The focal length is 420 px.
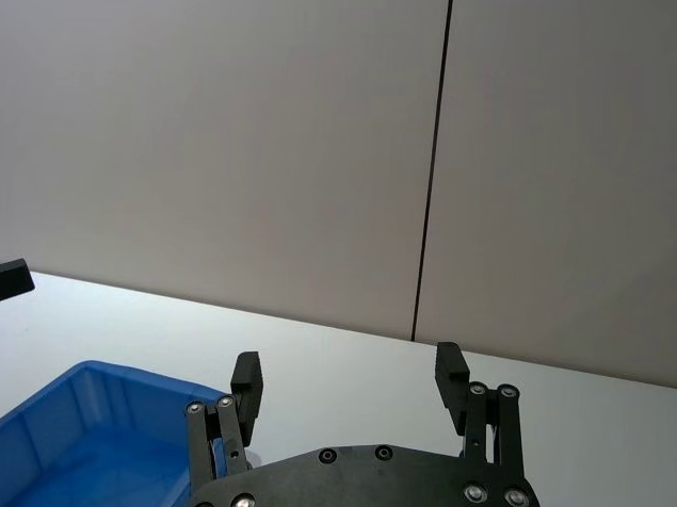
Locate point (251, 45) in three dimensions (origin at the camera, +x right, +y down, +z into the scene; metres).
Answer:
(-0.103, -0.246, 0.492)

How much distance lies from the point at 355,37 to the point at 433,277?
0.978 feet

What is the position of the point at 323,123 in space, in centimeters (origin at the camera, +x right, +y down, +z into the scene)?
(-1.8, -15.7, 50.3)

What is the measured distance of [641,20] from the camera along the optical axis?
1.269 feet

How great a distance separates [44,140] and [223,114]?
1.002 ft

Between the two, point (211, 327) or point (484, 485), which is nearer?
point (484, 485)

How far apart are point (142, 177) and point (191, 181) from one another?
80 millimetres

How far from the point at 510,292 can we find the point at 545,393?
0.402 feet

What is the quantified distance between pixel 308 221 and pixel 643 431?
441 mm

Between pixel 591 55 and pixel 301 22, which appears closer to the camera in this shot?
pixel 591 55

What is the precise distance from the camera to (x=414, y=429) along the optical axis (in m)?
0.429

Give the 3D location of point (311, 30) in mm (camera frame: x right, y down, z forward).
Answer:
(-30, -251, 469)

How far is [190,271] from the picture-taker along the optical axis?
0.640 metres

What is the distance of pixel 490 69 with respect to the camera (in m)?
0.435

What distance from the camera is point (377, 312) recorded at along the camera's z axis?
579 mm

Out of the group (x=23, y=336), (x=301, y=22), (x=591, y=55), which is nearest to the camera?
(x=591, y=55)

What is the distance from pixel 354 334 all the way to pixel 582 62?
40.8 centimetres

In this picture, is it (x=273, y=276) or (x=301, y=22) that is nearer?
(x=301, y=22)

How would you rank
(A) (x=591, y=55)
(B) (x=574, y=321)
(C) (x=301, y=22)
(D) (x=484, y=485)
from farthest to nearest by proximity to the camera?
(B) (x=574, y=321) > (C) (x=301, y=22) > (A) (x=591, y=55) > (D) (x=484, y=485)

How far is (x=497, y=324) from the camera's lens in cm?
53.8

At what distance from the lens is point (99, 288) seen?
675 mm

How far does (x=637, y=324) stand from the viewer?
48.8cm

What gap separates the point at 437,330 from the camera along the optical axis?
56.4cm
